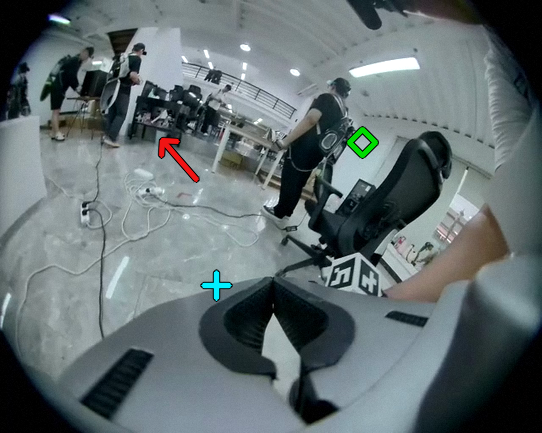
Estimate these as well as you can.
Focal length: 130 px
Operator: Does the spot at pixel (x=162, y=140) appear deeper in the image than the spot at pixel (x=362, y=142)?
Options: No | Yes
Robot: No
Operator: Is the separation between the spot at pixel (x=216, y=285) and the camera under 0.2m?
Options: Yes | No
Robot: No
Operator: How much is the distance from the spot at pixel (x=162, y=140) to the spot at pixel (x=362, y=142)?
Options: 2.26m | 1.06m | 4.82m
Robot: 4.82m
